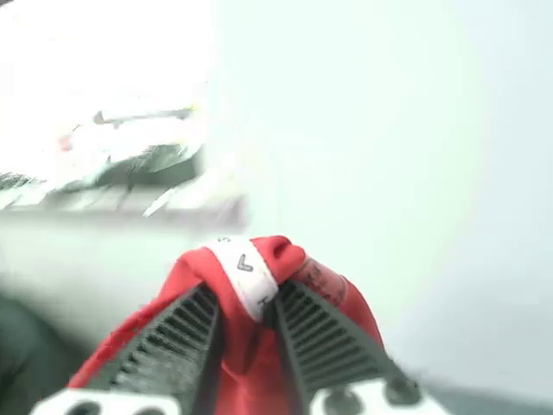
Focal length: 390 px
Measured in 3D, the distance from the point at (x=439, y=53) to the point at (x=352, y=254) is 28 centimetres.
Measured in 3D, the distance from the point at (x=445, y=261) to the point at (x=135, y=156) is 52 centimetres.
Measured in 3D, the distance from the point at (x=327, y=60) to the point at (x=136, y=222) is 44 centimetres.
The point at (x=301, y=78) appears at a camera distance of 52 centimetres.
